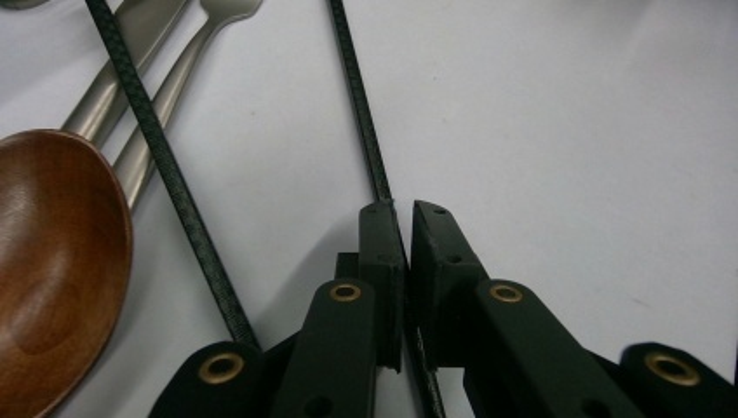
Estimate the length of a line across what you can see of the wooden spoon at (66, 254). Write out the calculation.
True span ≈ 5.9 cm
Opposite edges: (66, 133), (66, 396)
Span in the image = 396 - 133 = 263 px
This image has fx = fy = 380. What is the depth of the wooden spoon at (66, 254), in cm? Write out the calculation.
Distance from the camera = focal length × true span / span in the image = 380 × 5.9 / 263 = 8.5 cm
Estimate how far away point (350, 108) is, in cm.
13.9
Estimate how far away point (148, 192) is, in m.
0.112
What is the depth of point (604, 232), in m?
0.132
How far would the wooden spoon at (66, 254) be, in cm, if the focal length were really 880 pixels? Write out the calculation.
Distance from the camera = focal length × true span / span in the image = 880 × 5.9 / 263 = 19.7 cm
